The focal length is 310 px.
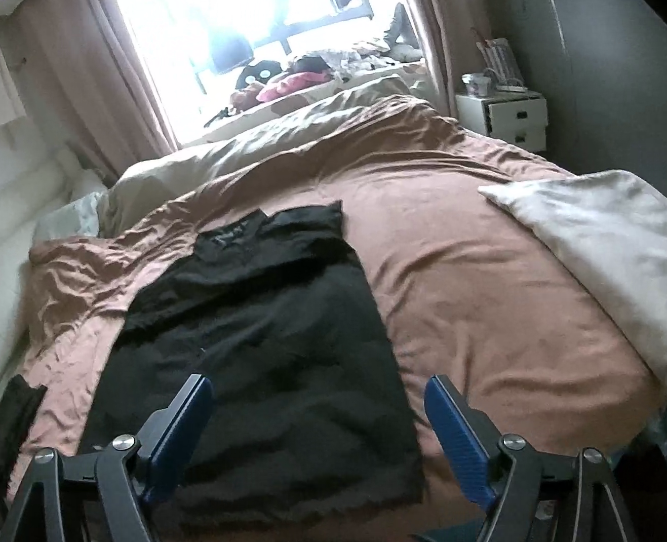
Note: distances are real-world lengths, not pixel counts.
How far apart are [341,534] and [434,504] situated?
0.076 metres

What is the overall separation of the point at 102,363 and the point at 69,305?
497mm

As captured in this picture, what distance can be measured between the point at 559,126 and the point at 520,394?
5.179ft

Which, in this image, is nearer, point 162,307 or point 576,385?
point 576,385

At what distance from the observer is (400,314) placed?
38.9cm

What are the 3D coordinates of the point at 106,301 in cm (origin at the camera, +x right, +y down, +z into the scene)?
(-66.1, 7.8, 77.2)

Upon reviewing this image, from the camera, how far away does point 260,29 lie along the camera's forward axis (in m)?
1.649

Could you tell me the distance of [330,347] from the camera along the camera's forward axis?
35.7 cm

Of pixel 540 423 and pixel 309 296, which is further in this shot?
pixel 309 296

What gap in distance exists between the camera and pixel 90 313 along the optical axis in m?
0.748

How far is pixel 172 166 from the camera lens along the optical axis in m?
1.160

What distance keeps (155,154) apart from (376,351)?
67.49 inches

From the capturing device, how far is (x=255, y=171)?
91.7cm

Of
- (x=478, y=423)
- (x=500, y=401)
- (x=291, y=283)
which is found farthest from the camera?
(x=291, y=283)

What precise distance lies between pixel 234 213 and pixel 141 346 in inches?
20.76

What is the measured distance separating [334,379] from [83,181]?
1865 mm

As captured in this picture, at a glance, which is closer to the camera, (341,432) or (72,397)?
(341,432)

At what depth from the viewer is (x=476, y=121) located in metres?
1.352

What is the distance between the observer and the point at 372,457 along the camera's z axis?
23.5cm

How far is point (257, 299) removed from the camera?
19.67 inches

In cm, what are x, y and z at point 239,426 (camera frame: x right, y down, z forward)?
(-9.4, 15.6, 28.9)

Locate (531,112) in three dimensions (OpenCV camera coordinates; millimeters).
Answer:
(981, -803, 1240)

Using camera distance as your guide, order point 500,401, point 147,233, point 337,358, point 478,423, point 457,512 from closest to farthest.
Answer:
1. point 478,423
2. point 457,512
3. point 500,401
4. point 337,358
5. point 147,233
